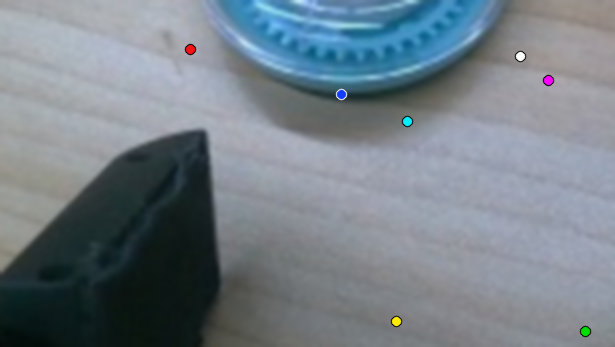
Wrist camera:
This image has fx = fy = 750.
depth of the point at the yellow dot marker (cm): 10
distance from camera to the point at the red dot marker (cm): 13
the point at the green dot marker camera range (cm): 10
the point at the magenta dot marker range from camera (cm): 12
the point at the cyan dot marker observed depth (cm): 12
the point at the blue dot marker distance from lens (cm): 12
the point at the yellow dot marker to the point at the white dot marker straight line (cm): 5
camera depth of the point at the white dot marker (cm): 12
